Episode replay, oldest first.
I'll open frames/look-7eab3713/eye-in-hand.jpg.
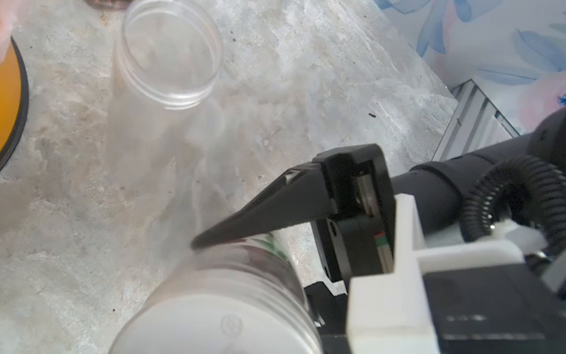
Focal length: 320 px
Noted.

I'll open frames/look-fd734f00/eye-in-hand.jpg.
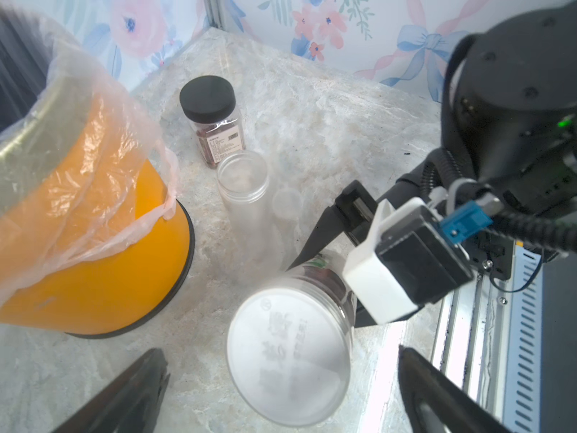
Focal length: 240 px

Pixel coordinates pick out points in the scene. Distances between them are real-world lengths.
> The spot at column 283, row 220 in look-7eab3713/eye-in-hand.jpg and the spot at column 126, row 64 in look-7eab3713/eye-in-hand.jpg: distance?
approximately 102 millimeters
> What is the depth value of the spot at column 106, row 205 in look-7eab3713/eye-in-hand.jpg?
approximately 263 millimeters
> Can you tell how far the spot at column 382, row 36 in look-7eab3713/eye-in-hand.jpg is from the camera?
approximately 547 millimeters
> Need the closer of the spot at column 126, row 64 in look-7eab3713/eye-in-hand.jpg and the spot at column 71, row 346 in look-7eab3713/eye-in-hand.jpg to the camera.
the spot at column 126, row 64 in look-7eab3713/eye-in-hand.jpg
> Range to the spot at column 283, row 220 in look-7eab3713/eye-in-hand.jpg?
approximately 157 millimeters
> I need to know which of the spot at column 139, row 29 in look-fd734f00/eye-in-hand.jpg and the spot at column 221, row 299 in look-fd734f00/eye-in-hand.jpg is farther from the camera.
the spot at column 139, row 29 in look-fd734f00/eye-in-hand.jpg
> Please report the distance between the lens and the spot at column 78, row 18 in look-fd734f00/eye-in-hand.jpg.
approximately 434 millimeters
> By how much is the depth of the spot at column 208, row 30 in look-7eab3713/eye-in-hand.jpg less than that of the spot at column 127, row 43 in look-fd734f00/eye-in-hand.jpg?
356 millimeters
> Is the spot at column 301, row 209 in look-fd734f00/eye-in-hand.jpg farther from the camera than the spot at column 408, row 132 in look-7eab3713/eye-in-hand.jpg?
no
